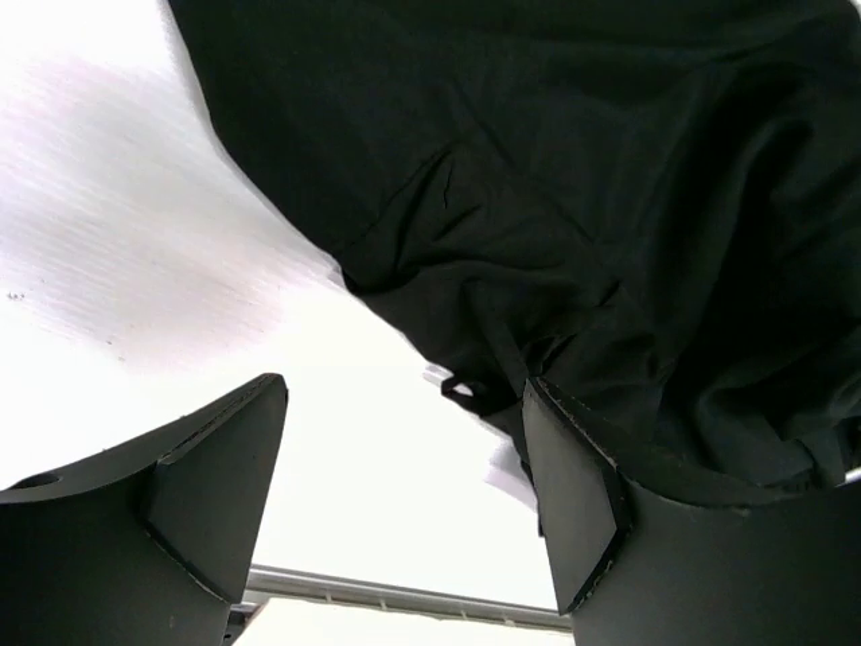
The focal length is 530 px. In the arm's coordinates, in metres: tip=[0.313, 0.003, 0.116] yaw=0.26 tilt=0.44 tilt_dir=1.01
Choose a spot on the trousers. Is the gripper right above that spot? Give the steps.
Trousers: pixel (565, 189)
Spot straight below the gripper: (333, 242)
Offset right in the image ~ 0.113 m
Offset up in the image ~ 0.011 m
Image right, in the arm's axes = (cos(yaw), sin(yaw)) = (cos(0.26), sin(0.26)) = (0.966, 0.257)
Image up, in the arm's axes = (-sin(yaw), cos(yaw)) = (-0.257, 0.966)
Move = offset right * image right + offset up * image up = 0.113 * (0.966, 0.257) + 0.011 * (-0.257, 0.966) = (0.106, 0.040) m
Target = tip + move = (0.313, 0.003) + (0.106, 0.040) = (0.419, 0.043) m
Distance to move = sqrt(0.106**2 + 0.040**2) = 0.113 m
Lined up (within 0.02 m)? 0.113 >= 0.02, so no
